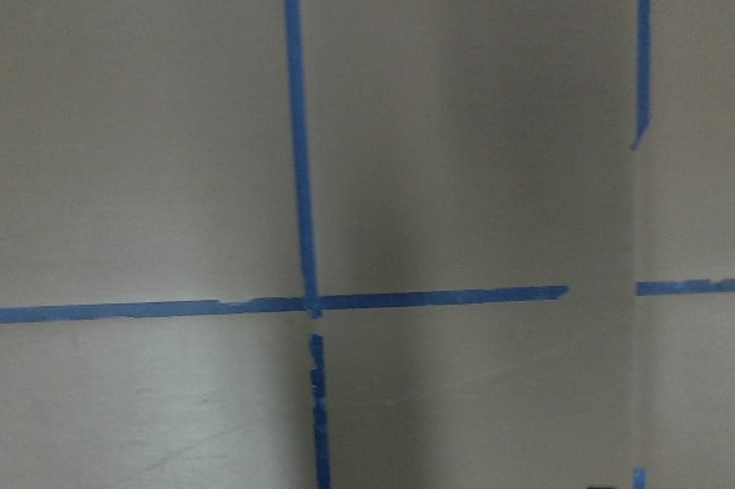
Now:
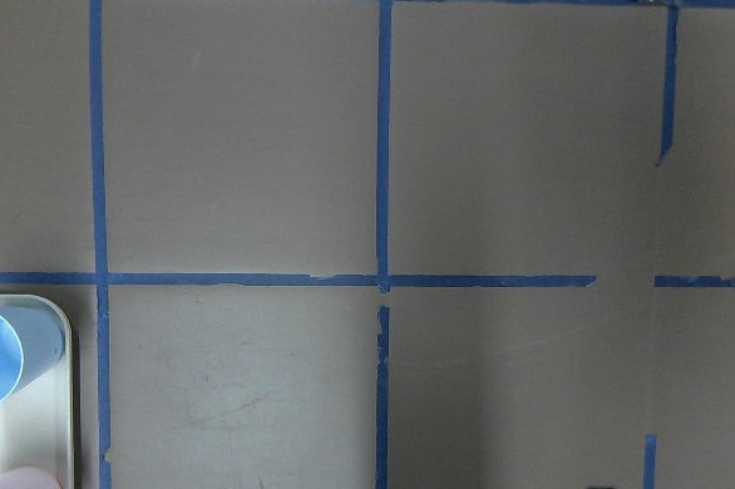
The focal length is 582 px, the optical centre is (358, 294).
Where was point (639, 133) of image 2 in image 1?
[613, 112]
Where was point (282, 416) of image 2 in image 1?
[197, 477]
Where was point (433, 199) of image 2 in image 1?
[369, 202]
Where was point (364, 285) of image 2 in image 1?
[289, 310]
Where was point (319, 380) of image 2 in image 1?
[240, 430]
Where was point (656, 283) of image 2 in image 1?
[638, 292]
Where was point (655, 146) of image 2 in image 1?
[632, 126]
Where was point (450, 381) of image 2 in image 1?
[401, 421]
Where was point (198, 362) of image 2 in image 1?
[86, 418]
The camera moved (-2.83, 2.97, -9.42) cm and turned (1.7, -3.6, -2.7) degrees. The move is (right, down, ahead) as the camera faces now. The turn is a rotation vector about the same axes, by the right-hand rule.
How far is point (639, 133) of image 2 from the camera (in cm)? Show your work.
Same point in image 1: (613, 112)
Lens distortion: small
With the camera's turn undone = (613, 112) rotated by (-1.7, 3.6, 2.7) degrees = (664, 139)
Parallax in x = 664 - 639 = 25 px
Pixels from centre = 664 - 358 = 306 px
Depth = (focal length * move right - pixels from centre * move ahead) / parallax = (582 * (-2.83) - 306 * (-9.42)) / 25 = (-1647.06 - (-2882.52)) / 25 = 1235.46 / 25 = 49.4 cm
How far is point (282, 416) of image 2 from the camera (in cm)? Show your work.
Same point in image 1: (197, 477)
Lens distortion: small
With the camera's turn undone = (197, 477) rotated by (-1.7, 3.6, 2.7) degrees = (226, 486)
Parallax in y = 486 - 416 = 70 px
Pixels from centre = 486 - 294 = 192 px
Depth = (focal length * move down - pixels from centre * move ahead) / parallax = (582 * 2.97 - 192 * (-9.42)) / 70 = (1728.54 - (-1808.64)) / 70 = 3537.18 / 70 = 50.5 cm
